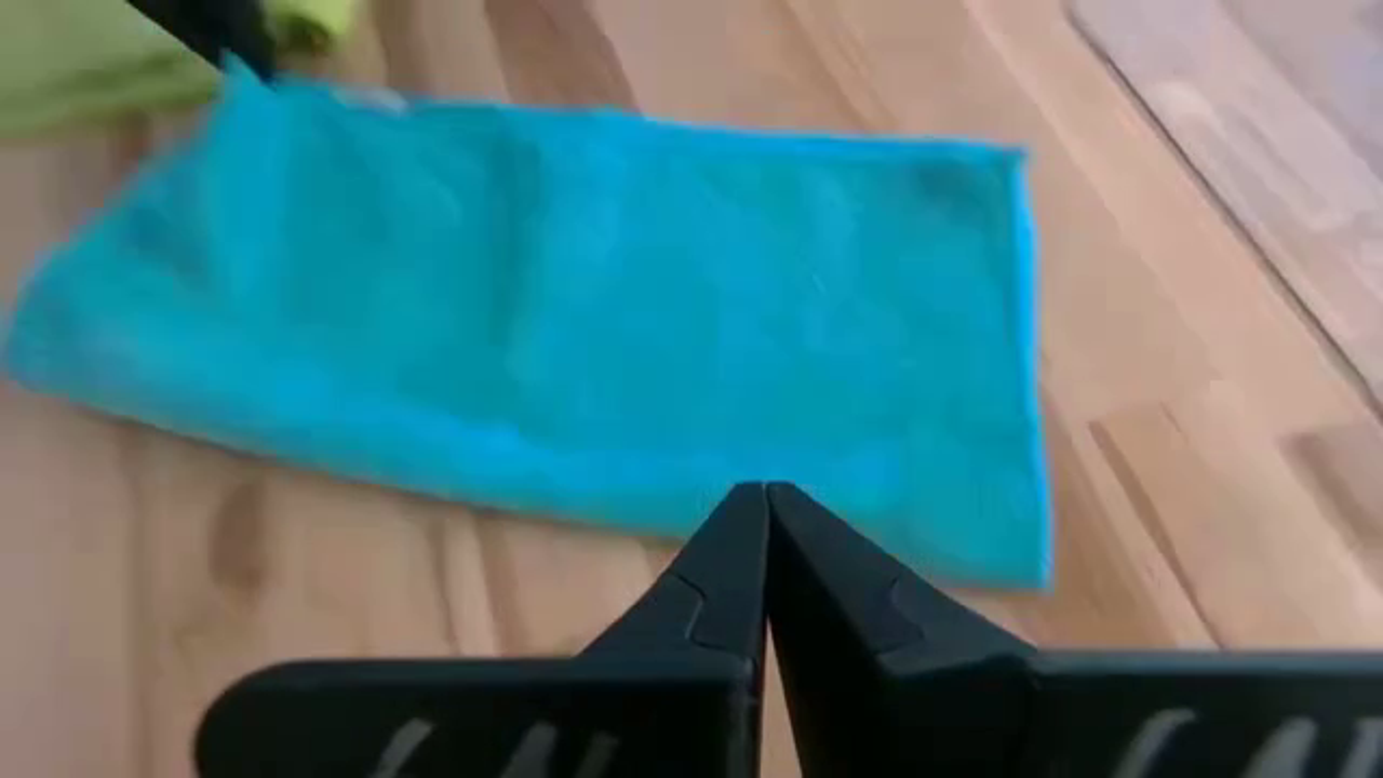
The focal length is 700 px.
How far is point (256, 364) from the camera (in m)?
0.21
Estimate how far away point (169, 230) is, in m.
0.23
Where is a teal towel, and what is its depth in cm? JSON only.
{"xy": [569, 314], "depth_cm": 21.5}
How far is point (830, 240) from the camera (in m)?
0.22
